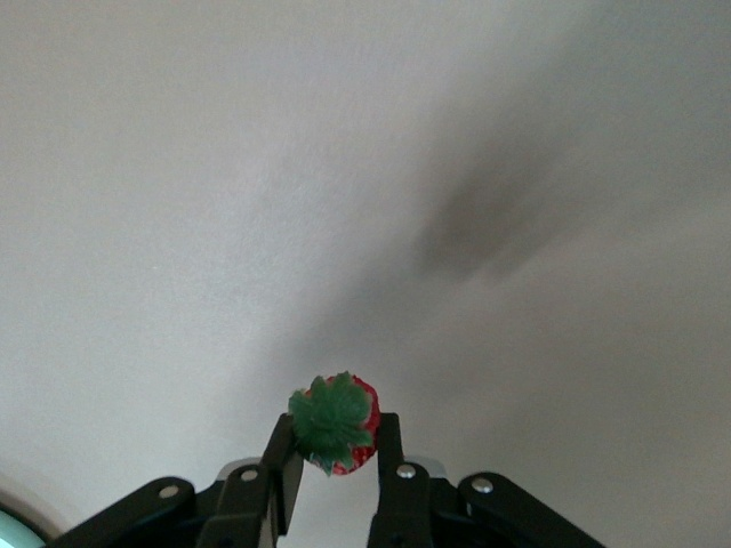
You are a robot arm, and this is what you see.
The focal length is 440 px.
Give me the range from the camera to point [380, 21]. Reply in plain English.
It's roughly 177 millimeters from the lens.
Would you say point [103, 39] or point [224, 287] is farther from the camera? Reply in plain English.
Point [224, 287] is further away.
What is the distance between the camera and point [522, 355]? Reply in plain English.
About 239 millimeters from the camera.
